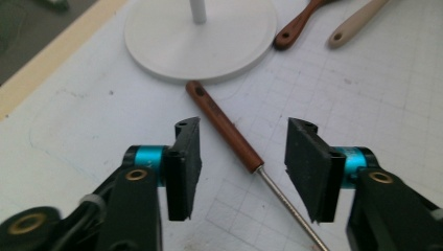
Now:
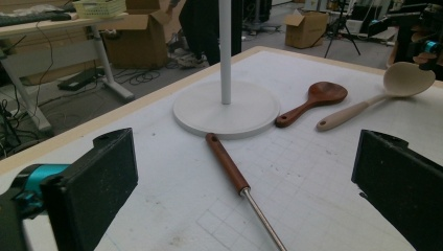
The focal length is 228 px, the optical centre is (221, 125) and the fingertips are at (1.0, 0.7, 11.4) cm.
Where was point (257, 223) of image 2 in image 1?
[278, 205]
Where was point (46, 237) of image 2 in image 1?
out of view
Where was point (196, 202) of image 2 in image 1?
[199, 190]
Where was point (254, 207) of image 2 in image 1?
[272, 188]
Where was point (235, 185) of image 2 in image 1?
[244, 161]
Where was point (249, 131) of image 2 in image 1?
[242, 67]
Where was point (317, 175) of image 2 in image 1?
[338, 119]
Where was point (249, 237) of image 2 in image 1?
[273, 226]
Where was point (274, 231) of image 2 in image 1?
[299, 213]
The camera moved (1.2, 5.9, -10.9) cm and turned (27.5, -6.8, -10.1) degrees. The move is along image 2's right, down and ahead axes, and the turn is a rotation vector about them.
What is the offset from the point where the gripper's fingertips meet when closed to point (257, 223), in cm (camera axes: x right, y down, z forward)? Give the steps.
In image 1: (278, 205)
Lens distortion: small
Without the rotation = (278, 205) rotated by (-27.5, 6.8, 10.1) degrees = (303, 395)
Disparity in y = 395 − 223 = 172 px
Pixels from centre = 395 − 125 = 270 px
Depth = (focal length × move down − pixels from centre × move ahead) / disparity = (228 × 5.9 − 270 × (-10.9)) / 172 = (1345.2 − (-2943)) / 172 = 4288.2 / 172 = 24.9 cm
Right of the camera = (x − centre x) × depth / focal length = (257 − 221) × 24.9 / 228 = 3.9 cm
Down from the camera = (y − centre y) × depth / focal length = (223 − 125) × 24.9 / 228 = 10.7 cm
Offset = (right, down, depth) − fingertips = (3.9, 10.7, 24.9) − (1.0, 0.7, 11.4) = (2.9, 10.0, 13.5) cm
If I closed now, would that point be between the fingertips? no
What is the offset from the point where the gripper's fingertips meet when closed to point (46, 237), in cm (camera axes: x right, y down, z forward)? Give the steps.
In image 1: out of view, so can't triangulate
Depth ≈ 24.1 cm
Right of the camera ≈ -18.8 cm
Down from the camera ≈ 12.1 cm
Offset = (right, down, depth) − fingertips = (-18.8, 12.1, 24.1) − (1.0, 0.7, 11.4) = (-19.8, 11.4, 12.7) cm
If I closed now, would that point be between the fingertips? no
